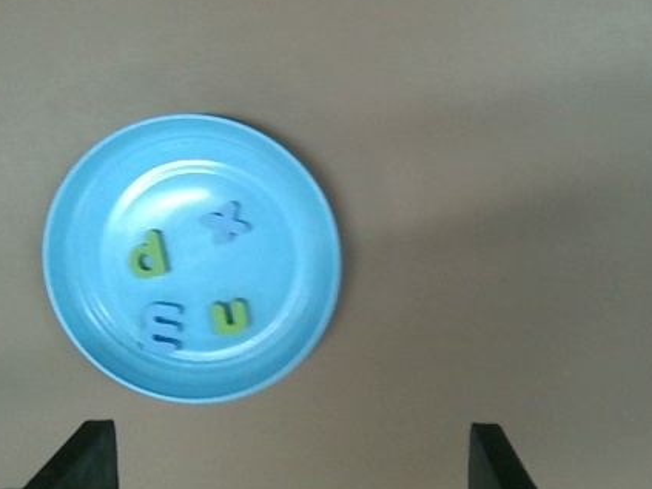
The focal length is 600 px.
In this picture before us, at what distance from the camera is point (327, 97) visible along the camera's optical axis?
414 millimetres

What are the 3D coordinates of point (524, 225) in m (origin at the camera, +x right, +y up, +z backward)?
(0.145, 0.014, -0.433)

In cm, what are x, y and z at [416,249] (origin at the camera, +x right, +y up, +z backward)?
(6.6, -0.3, -43.4)

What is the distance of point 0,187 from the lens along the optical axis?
0.420m

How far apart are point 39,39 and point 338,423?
34.8 cm

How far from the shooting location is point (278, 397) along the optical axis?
17.82 inches

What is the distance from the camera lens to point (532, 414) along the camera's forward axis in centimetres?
46.0

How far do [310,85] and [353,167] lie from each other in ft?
0.210

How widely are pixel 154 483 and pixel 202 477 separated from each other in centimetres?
3.7

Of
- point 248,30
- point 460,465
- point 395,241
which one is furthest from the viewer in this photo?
point 460,465

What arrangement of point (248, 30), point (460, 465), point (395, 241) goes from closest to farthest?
point (248, 30) < point (395, 241) < point (460, 465)

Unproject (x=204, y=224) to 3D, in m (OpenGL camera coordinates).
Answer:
(-0.086, 0.014, -0.422)

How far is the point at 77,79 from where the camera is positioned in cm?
40.8

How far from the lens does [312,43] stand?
40.7cm

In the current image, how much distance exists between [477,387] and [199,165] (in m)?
0.263

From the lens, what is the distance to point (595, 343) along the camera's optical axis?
451mm

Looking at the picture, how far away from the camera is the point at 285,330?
0.429 meters

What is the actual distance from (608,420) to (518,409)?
7.2 cm

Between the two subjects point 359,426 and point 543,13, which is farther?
point 359,426

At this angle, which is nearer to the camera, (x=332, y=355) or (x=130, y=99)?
(x=130, y=99)

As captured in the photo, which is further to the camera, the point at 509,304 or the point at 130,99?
the point at 509,304

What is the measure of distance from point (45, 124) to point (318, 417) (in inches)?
11.39

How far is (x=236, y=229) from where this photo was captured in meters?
0.422
